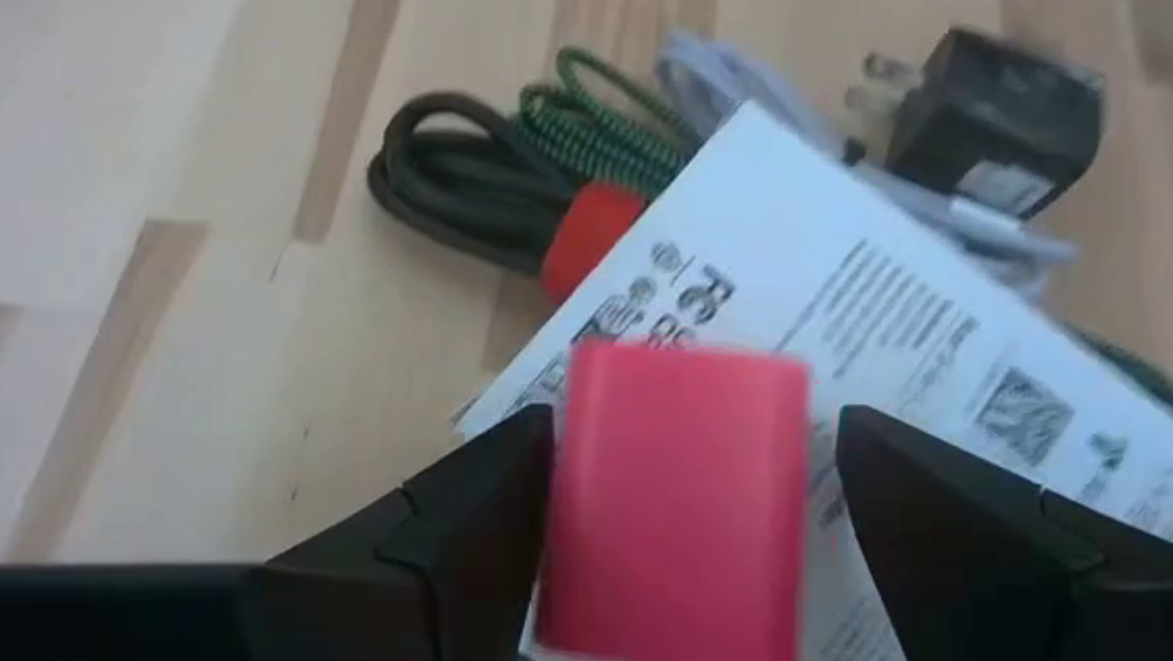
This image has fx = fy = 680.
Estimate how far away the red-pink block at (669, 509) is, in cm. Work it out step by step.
Actual size ≈ 3.3 cm
Opposite edges: (551, 502), (804, 519)
Apparent size = √((804 − 551)² + (519 − 502)²) = 254 px
Depth = focal length × actual size / apparent size = 680 × 3.3 / 254 = 8.8 cm
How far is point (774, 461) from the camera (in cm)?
8.9
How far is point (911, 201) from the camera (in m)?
0.160
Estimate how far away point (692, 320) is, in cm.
12.0
